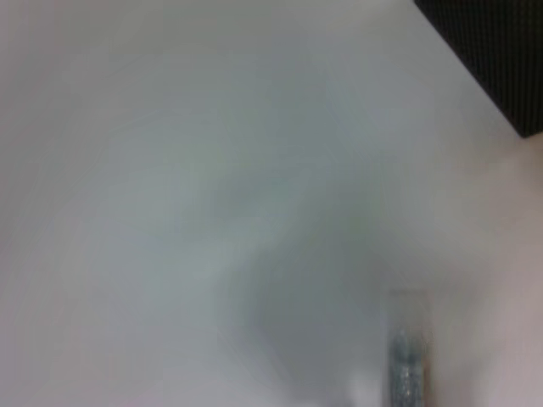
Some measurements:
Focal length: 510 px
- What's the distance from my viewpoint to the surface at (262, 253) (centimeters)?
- The camera is 19.9 cm from the surface at (262, 253).
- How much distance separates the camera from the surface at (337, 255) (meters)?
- Roughly 0.197 m from the viewpoint.
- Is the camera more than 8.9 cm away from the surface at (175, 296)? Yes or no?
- Yes.
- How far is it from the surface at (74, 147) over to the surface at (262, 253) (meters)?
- That's roughly 0.087 m.
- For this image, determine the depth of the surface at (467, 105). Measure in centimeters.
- I'd say 19.7 cm.
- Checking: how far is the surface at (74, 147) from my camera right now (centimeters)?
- About 20.8 cm from the camera.
